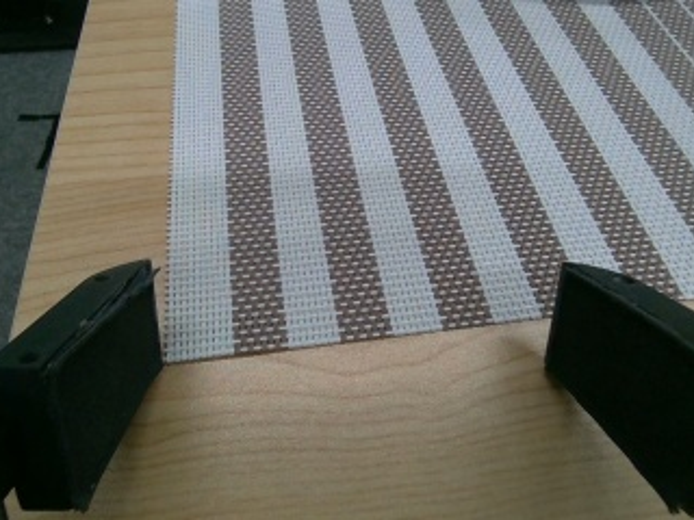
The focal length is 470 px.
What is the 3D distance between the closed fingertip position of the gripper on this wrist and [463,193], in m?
0.039

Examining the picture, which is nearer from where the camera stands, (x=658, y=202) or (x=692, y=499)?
(x=692, y=499)

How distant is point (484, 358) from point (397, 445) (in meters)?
0.027

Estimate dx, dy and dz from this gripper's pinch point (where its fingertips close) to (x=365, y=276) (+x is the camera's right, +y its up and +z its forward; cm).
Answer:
(0.3, 0.4, -0.3)

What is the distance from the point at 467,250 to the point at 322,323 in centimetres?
4.0

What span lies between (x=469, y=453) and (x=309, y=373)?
3.5cm

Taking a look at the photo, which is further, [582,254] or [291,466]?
[582,254]

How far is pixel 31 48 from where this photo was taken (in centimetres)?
109.6

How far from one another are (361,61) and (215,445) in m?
0.118

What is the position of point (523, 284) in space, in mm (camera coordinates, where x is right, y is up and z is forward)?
(41, -6, 112)

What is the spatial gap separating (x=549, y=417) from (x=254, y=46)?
0.438 ft

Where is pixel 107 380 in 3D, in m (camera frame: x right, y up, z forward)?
(-0.036, -0.018, 0.068)

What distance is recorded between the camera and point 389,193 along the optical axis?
123mm

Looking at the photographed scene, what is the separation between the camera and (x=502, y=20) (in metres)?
0.163

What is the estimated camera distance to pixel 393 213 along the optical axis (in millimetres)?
120

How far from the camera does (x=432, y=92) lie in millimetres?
143

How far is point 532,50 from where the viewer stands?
15.6cm

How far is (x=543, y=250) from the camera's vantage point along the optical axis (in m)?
0.117

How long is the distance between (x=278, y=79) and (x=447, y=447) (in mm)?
112

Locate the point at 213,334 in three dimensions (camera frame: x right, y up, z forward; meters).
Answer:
(-0.029, -0.016, 0.101)

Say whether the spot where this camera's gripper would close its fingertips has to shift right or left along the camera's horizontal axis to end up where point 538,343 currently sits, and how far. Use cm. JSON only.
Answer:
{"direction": "right", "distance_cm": 4.0}

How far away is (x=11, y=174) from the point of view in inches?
36.00

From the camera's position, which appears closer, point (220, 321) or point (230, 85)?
point (220, 321)

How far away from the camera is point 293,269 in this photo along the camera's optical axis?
4.34 inches

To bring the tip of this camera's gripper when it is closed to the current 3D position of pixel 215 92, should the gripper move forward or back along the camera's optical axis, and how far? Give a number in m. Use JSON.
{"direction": "forward", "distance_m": 0.025}

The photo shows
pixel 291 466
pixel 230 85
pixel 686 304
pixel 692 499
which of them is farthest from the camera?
pixel 230 85

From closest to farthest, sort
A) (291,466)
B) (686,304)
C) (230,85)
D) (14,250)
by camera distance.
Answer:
(291,466), (686,304), (230,85), (14,250)
